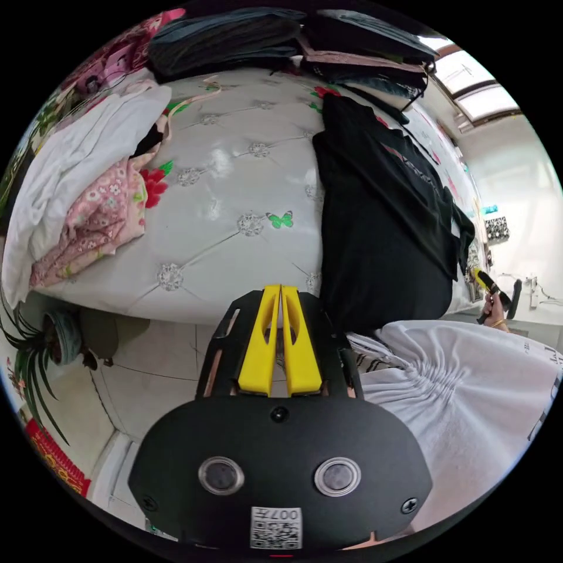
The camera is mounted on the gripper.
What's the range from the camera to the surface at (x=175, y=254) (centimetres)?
17.4
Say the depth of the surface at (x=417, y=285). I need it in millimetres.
285
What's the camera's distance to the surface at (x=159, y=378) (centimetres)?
79.7
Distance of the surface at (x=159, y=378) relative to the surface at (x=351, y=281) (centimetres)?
123.7
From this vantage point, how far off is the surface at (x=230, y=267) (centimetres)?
19.3
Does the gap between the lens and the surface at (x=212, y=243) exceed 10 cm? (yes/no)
Yes
